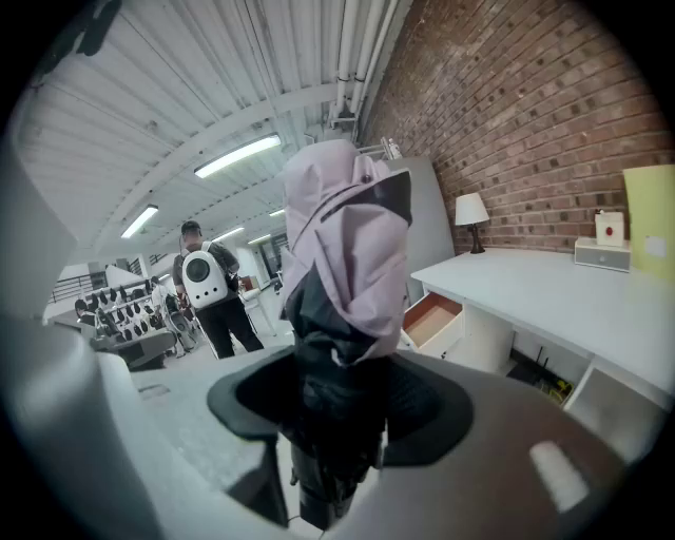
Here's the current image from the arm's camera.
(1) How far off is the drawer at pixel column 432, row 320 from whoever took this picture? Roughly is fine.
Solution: 32in
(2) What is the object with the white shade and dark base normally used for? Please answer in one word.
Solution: Lighting
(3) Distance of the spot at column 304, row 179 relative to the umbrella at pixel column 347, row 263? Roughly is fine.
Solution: 2in
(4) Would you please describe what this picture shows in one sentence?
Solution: A fisheye view of an indoor workspace shows a bundled pink and black fabric item held up close to the camera, with a white desk against a brick wall on the right and a person wearing a white backpack on the left.
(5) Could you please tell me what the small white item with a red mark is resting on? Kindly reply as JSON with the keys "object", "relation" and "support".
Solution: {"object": "small white item with a red mark", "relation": "on", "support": "small grey drawer unit"}
